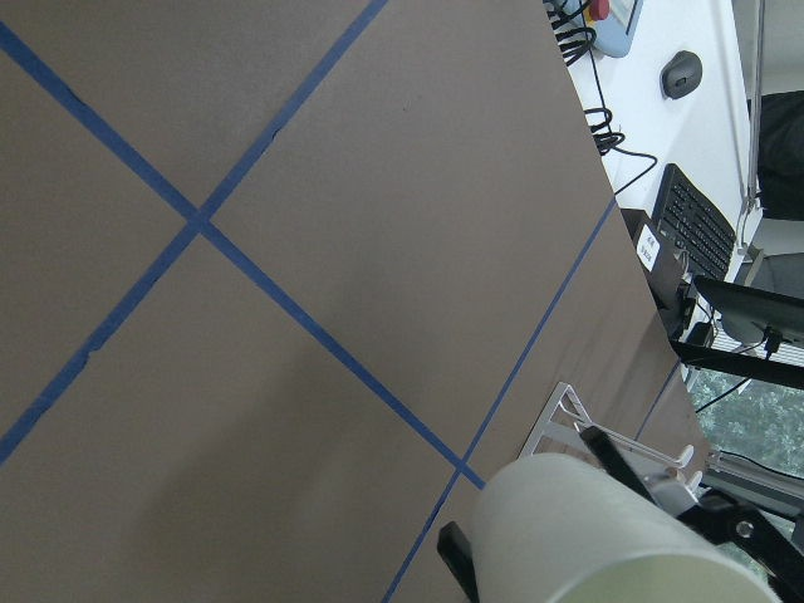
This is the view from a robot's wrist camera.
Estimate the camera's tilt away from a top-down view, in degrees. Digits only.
46
